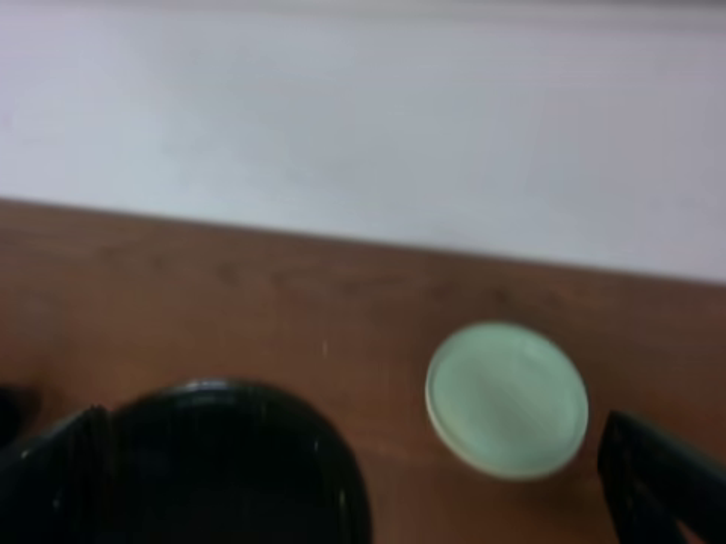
[INFO] farther from viewpoint the point at (515, 476) vs the point at (654, 392): the point at (654, 392)
[INFO] depth offset the point at (481, 89) relative to the point at (533, 519): 0.083 m
[INFO] the point at (233, 80) range from camera: 0.643 m
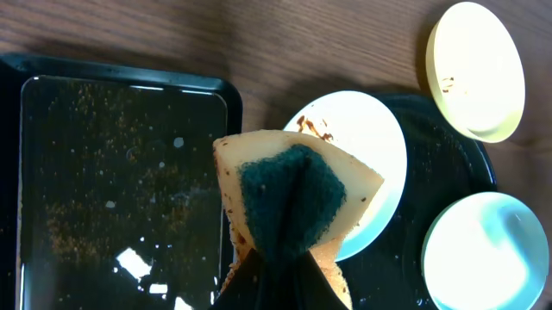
[INFO] farther from viewpoint the point at (401, 58) vs the point at (21, 279): the point at (401, 58)
[INFO] depth offset the point at (532, 49) relative to the point at (174, 272): 0.160 m
[INFO] the point at (127, 195) range from camera: 0.263 m
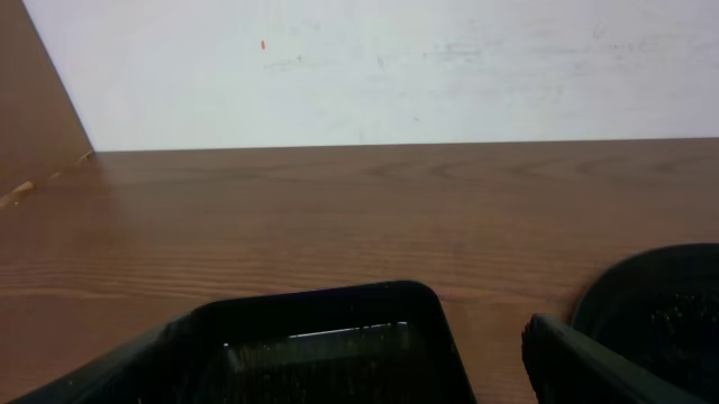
[INFO] farther from viewpoint the point at (654, 333) vs the point at (196, 65): the point at (196, 65)
[INFO] depth offset the point at (654, 17) relative to the point at (366, 274): 0.144 m
[INFO] the point at (567, 317) range from camera: 0.298 m
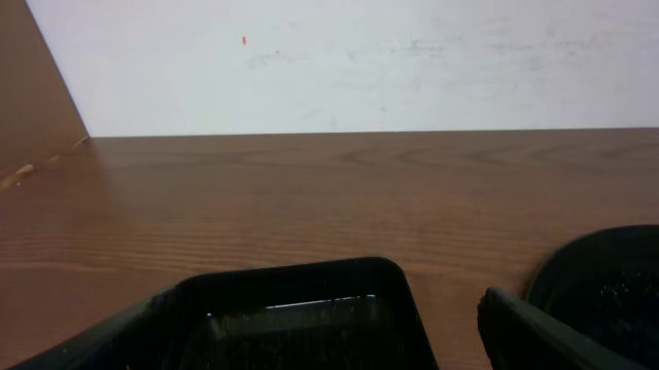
[INFO] farther from viewpoint the point at (633, 81) vs the point at (542, 327): the point at (633, 81)
[INFO] depth offset the point at (306, 151) relative to the point at (151, 284): 0.235 m
[INFO] the point at (567, 345) range from camera: 0.063 m
